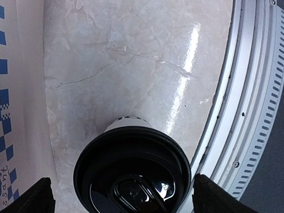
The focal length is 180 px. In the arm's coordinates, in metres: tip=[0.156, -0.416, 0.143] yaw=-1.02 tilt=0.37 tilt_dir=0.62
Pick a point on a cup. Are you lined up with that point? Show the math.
Cup: at (132, 175)
Where the gripper would land: (122, 177)
Error right in the image ≈ 0.007 m
Error up in the image ≈ 0.002 m
Image right, in the arm's axes = (cos(yaw), sin(yaw)) = (cos(-1.02), sin(-1.02)) = (0.523, -0.852)
Image up, in the arm's axes = (-sin(yaw), cos(yaw)) = (0.852, 0.523)
Move = error right × image right + error up × image up = 0.007 × (0.523, -0.852) + 0.002 × (0.852, 0.523) = (0.005, -0.005) m
New position = tip + move = (0.156, -0.416) + (0.005, -0.005) = (0.161, -0.421) m
Length of the move = √(0.005² + (-0.005)²) = 0.007 m
Lined up (within 0.02 m)? 0.007 < 0.02, so yes
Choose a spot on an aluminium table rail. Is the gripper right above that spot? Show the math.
Aluminium table rail: at (243, 103)
Where the gripper would land: (122, 177)
Error right in the image ≈ 0.175 m
Error up in the image ≈ 0.029 m
Image right, in the arm's axes = (cos(yaw), sin(yaw)) = (cos(-1.02), sin(-1.02)) = (0.523, -0.852)
Image up, in the arm's axes = (-sin(yaw), cos(yaw)) = (0.852, 0.523)
Move = error right × image right + error up × image up = 0.175 × (0.523, -0.852) + 0.029 × (0.852, 0.523) = (0.116, -0.134) m
New position = tip + move = (0.156, -0.416) + (0.116, -0.134) = (0.272, -0.550) m
Length of the move = √(0.116² + (-0.134)²) = 0.177 m
Lined up (within 0.02 m)? 0.177 ≥ 0.02, so no
